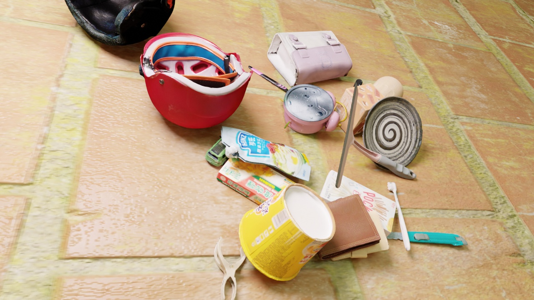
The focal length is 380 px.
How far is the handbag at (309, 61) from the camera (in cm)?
104.4
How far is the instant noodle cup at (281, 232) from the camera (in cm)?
63.7
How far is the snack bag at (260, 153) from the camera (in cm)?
77.3
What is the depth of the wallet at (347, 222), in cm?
71.1
